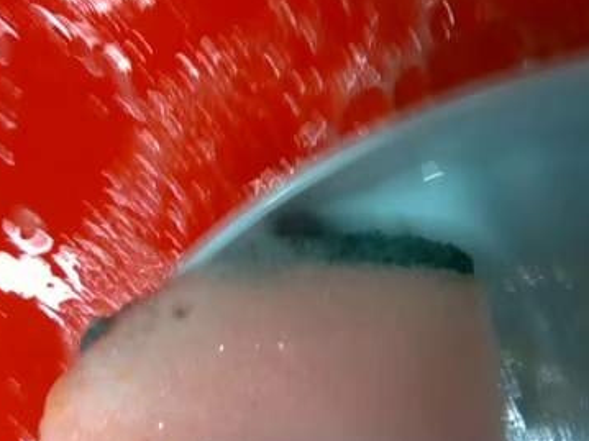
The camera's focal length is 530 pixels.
camera depth of the point at (279, 435): 7.1 centimetres
pink sponge (x, y): (281, 389)
